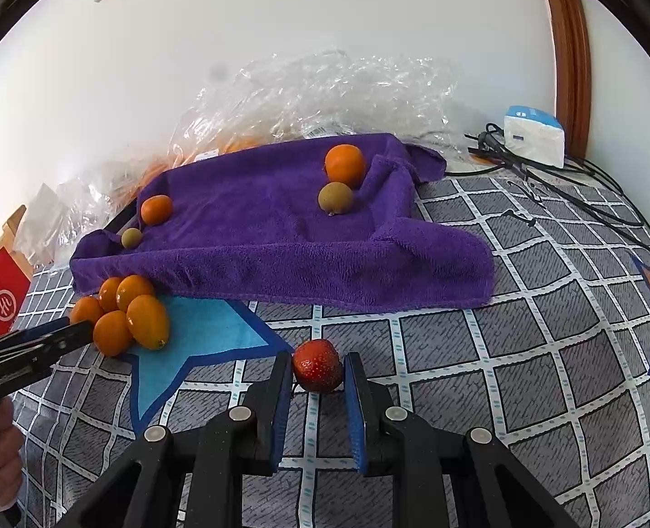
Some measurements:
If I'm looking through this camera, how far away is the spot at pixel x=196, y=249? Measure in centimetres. The spot at pixel x=196, y=249 sits about 16.7 cm away.
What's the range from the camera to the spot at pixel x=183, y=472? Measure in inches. I'd estimate 2.2 in.
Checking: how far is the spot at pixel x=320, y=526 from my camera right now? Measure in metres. 0.072 m from the camera.
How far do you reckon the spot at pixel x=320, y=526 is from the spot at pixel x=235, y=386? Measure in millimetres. Roughly 83 mm in a straight line.
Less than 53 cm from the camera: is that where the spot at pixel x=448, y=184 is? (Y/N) Y
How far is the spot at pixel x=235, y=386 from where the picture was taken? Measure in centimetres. About 13.1 cm from the camera.
